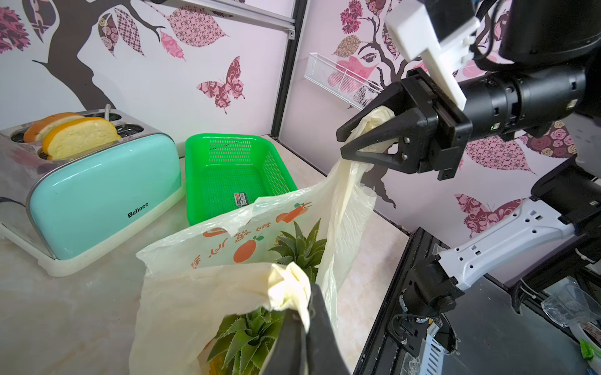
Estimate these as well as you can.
How far is the crumpled handle located at [289, 285] laterally from where the fingertips are? Tell me briefly. 0.5 cm left, roughly.
